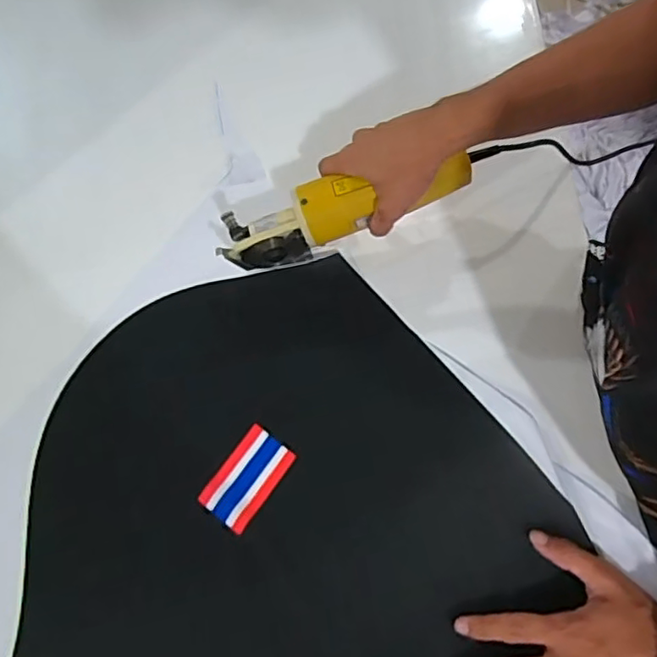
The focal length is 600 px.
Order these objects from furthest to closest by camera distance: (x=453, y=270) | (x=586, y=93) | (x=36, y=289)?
(x=36, y=289), (x=453, y=270), (x=586, y=93)

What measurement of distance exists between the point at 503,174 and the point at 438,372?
22.6 centimetres

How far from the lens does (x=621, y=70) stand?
407 mm

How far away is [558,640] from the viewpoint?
48.9cm

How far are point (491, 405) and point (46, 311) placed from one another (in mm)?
470

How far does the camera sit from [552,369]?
0.577 meters

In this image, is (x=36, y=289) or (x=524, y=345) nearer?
(x=524, y=345)

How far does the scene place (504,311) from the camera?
1.935ft

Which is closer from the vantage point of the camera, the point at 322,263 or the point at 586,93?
the point at 586,93

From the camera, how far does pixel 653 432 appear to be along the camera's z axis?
1.251ft

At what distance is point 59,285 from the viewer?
683 millimetres

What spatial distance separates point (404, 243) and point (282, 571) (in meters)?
0.318

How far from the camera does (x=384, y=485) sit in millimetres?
570

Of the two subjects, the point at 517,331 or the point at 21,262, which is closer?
the point at 517,331

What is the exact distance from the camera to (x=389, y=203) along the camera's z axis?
0.512m

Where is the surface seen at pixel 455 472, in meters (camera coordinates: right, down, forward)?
(0.118, 0.125, 0.565)

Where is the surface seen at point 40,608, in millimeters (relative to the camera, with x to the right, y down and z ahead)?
(-224, 214, 554)

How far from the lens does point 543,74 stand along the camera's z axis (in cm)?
42.5

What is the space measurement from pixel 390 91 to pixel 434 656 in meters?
0.555

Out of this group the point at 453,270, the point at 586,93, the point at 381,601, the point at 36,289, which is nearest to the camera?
the point at 586,93

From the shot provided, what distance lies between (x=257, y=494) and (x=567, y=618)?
270 mm

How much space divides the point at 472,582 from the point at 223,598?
20.5 centimetres

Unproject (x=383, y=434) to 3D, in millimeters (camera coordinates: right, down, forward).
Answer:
(55, 93, 583)
